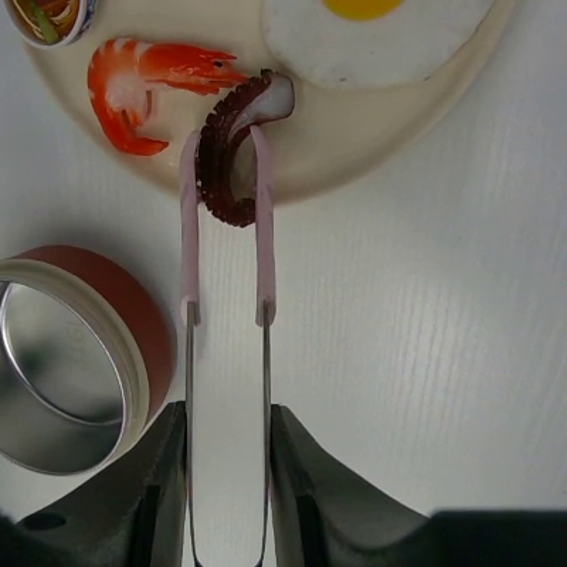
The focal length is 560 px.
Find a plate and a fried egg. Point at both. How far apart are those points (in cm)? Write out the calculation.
Plate: at (338, 135), depth ≈ 22.2 cm
Fried egg: at (338, 43), depth ≈ 20.3 cm
Gap in the image plane ≈ 2.7 cm
Depth gap = 22.2 − 20.3 = 1.9 cm
Total distance = √(gap in the image plane² + depth gap²) = √(2.7² + 1.9²) = 3.3 cm
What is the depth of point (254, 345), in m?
0.283
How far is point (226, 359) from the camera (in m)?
0.291
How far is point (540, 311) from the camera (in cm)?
23.2
